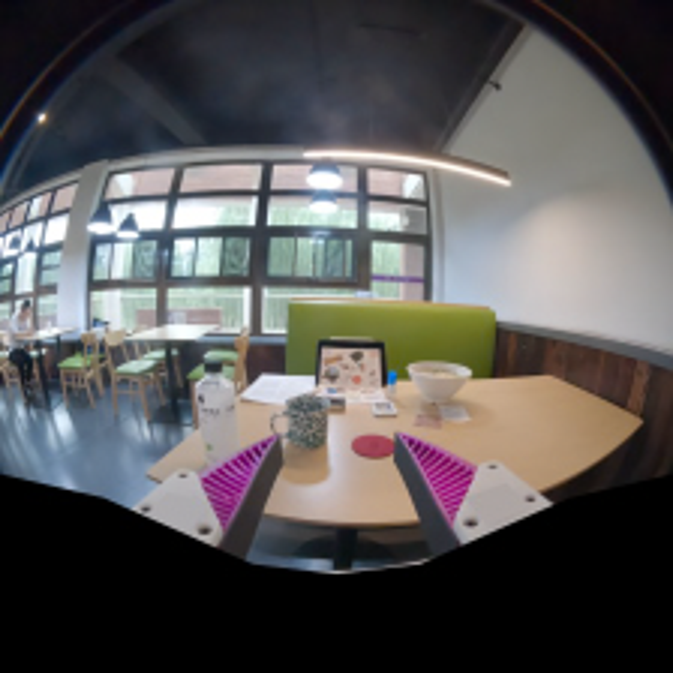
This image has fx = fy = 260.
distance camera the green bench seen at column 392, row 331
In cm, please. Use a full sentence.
The green bench seen at column 392, row 331 sits 152.6cm from the camera.
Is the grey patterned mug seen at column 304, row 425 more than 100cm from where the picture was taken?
No.
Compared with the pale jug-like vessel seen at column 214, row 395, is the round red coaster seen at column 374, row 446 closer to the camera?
No.
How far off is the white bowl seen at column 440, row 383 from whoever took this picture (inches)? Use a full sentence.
From the lens, the white bowl seen at column 440, row 383 is about 26.5in away.
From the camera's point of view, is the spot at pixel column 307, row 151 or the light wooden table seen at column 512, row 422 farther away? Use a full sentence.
Of the light wooden table seen at column 512, row 422 and the spot at pixel column 307, row 151, the one sitting further away is the spot at pixel column 307, row 151.
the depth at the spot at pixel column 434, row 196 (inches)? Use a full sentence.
The spot at pixel column 434, row 196 has a depth from the camera of 124.1in.
